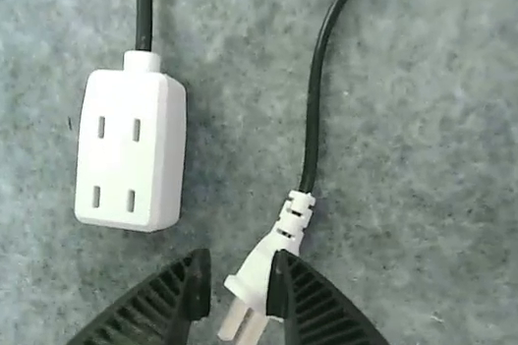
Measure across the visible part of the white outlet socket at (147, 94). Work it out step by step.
Actual span ≈ 3.1 cm
Opposite edges: (85, 90), (186, 97)
Apparent span = √((186 − 85)² + (97 − 90)²) = 101 px
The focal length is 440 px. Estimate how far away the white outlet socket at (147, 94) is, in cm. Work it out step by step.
Distance = focal length × actual span / apparent span = 440 × 3.1 / 101 = 13.5 cm
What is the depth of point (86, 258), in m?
0.164
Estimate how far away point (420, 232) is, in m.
0.134
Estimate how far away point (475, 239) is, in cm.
13.1
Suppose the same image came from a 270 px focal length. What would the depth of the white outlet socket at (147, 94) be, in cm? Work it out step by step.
Distance = focal length × actual span / apparent span = 270 × 3.1 / 101 = 8.3 cm
